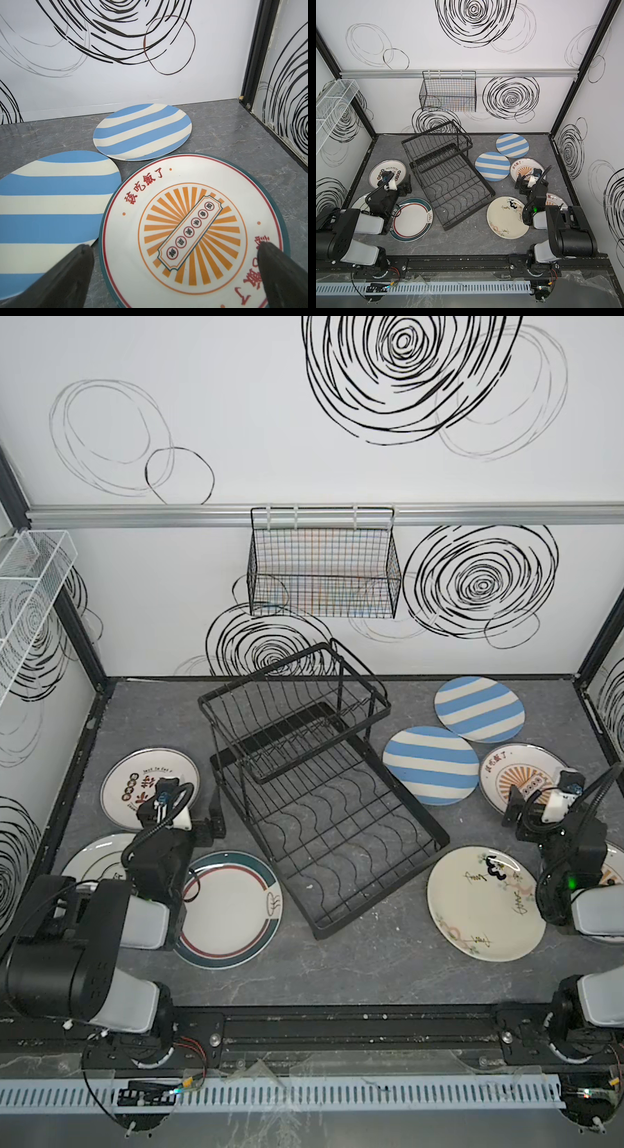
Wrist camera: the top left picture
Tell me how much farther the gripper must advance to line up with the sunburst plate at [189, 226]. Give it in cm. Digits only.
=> 8.8
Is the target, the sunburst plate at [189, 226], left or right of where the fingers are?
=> right
